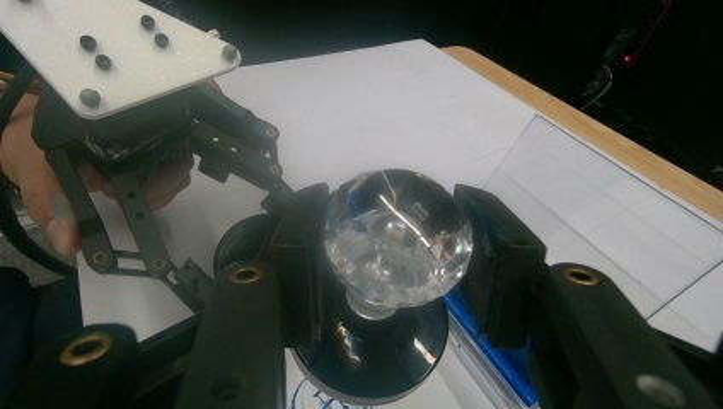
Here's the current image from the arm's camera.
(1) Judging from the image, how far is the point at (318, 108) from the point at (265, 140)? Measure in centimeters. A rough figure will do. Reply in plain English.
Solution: The point at (318, 108) and the point at (265, 140) are 23 cm apart.
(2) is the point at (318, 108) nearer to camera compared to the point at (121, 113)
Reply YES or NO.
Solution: NO
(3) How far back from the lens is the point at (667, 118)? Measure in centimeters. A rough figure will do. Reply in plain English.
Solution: The estimated depth of the point at (667, 118) from the camera is 156 cm.
